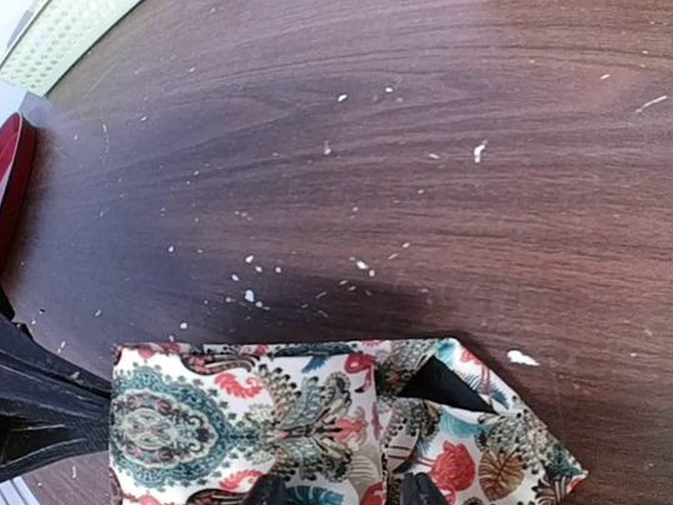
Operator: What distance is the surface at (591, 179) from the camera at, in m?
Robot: Close to 0.114 m.
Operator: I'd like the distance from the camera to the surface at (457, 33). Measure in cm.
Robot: Somewhere near 15.4 cm.
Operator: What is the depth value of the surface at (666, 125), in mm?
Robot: Its depth is about 105 mm.
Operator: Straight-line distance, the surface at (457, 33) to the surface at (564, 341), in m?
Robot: It comes to 0.125 m.
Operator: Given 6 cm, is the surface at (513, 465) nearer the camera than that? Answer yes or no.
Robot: no
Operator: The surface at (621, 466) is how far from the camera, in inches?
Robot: It's about 3.4 in away.
